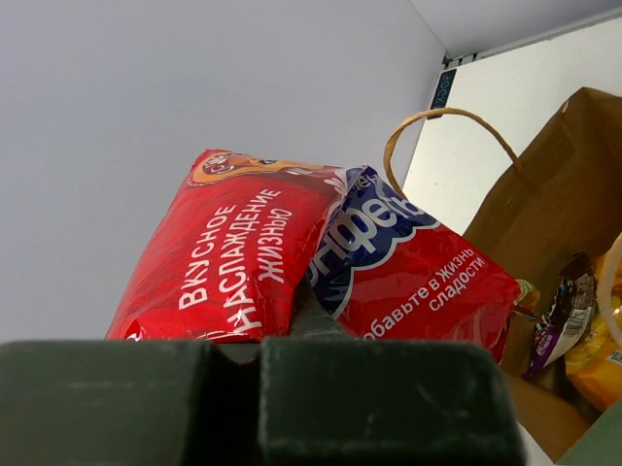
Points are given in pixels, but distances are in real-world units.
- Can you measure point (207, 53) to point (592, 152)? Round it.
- 42 cm
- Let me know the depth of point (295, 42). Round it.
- 55 cm
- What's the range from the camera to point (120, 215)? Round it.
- 43 cm
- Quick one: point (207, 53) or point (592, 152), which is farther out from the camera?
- point (207, 53)
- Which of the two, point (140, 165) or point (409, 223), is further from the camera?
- point (140, 165)
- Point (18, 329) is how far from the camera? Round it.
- 38 cm
